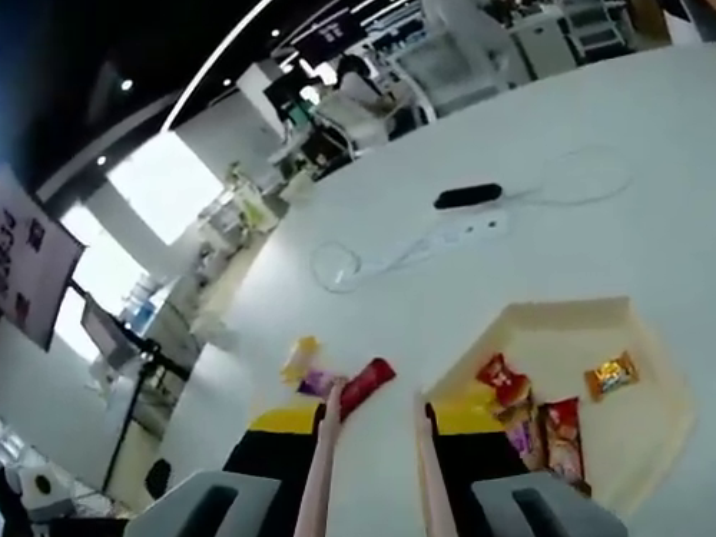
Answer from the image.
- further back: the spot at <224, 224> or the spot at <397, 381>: spot at <224, 224>
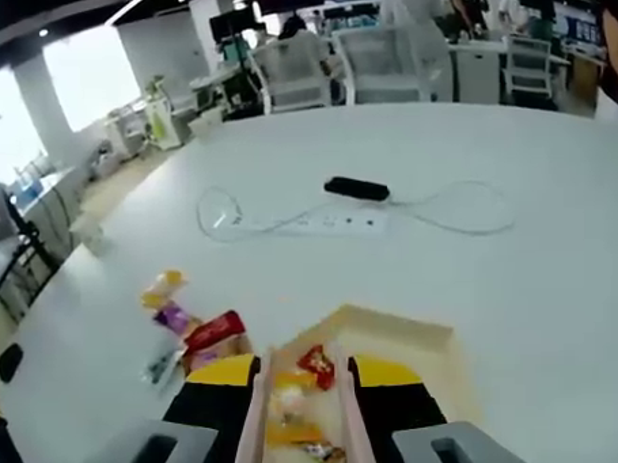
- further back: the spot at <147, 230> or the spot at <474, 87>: spot at <474, 87>
